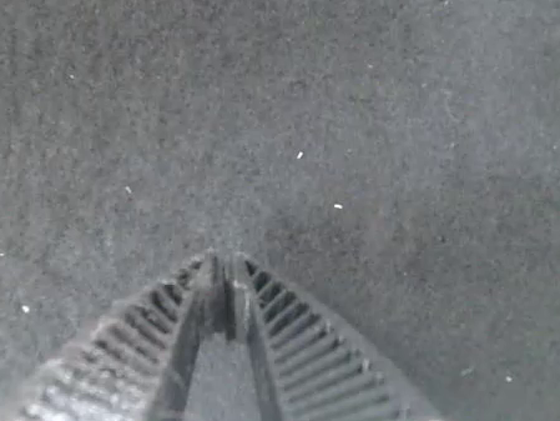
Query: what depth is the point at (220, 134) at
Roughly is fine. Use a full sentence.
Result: From the viewpoint of this photo, the point at (220, 134) is 15 centimeters away.
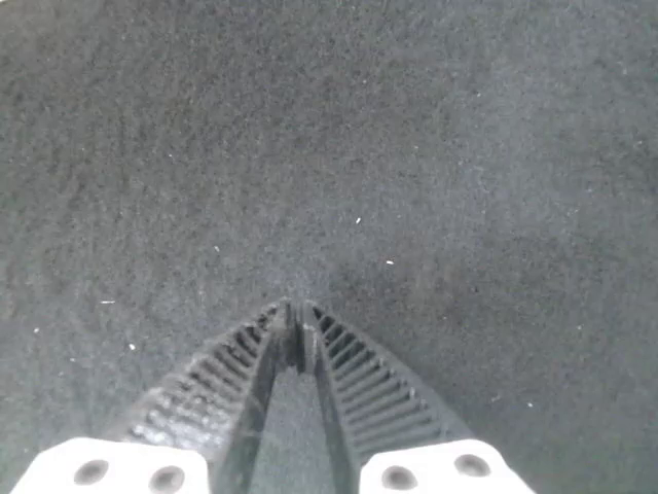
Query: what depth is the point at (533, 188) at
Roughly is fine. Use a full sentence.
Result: From the viewpoint of this photo, the point at (533, 188) is 15 centimeters away.
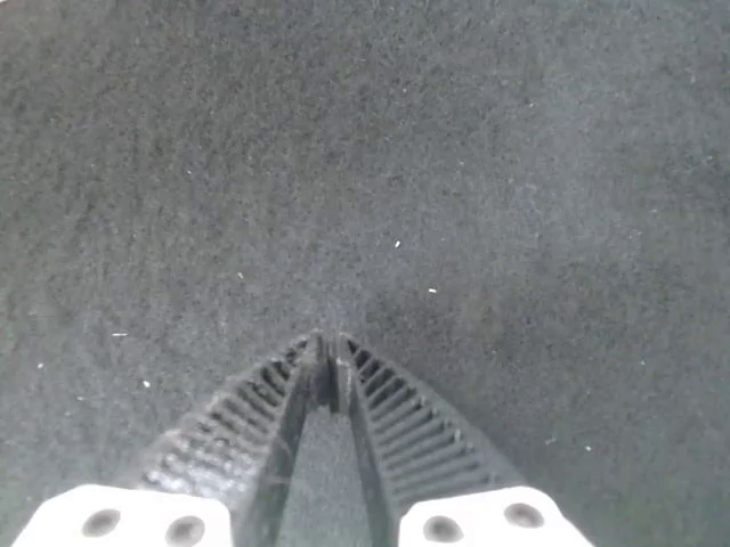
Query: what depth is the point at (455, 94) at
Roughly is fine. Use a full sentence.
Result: From the viewpoint of this photo, the point at (455, 94) is 16 centimeters away.
